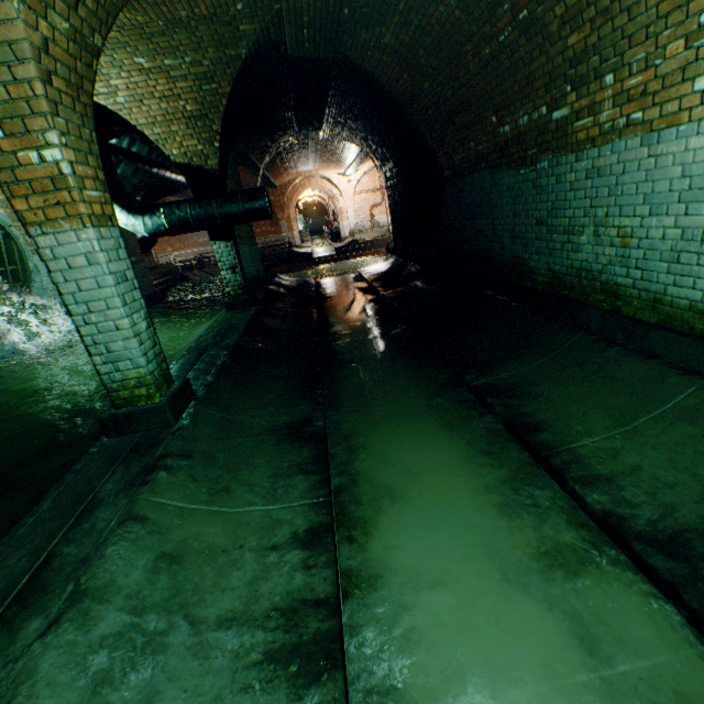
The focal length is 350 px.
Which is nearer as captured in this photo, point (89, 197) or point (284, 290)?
point (89, 197)

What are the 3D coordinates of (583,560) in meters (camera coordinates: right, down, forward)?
(1.34, 1.21, 2.04)

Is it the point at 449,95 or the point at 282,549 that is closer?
the point at 282,549

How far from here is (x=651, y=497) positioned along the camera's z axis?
2184mm

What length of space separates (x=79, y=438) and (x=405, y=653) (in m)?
4.16

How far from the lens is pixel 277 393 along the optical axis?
14.2 ft

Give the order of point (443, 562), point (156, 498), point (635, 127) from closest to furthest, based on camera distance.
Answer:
point (443, 562), point (156, 498), point (635, 127)

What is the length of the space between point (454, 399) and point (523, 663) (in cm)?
244

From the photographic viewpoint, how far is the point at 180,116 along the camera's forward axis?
619 cm

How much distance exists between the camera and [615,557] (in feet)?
6.65

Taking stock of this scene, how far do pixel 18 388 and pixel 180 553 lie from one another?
636 centimetres

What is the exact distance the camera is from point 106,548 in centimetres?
206

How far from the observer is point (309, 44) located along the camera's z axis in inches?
228

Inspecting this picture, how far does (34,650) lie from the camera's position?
1576 mm

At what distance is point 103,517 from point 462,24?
639 cm

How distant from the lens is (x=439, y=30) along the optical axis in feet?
15.8

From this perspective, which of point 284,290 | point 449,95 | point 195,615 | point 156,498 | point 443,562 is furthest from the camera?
point 284,290

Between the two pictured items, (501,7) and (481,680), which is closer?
(481,680)

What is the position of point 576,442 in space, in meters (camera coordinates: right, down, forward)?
(1.75, 0.71, 2.74)

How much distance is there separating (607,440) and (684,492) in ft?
1.84

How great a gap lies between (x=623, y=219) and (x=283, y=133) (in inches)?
454

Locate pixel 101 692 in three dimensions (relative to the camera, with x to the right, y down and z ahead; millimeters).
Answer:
(-1075, 1462, 1512)

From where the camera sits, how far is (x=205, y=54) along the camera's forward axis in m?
5.39
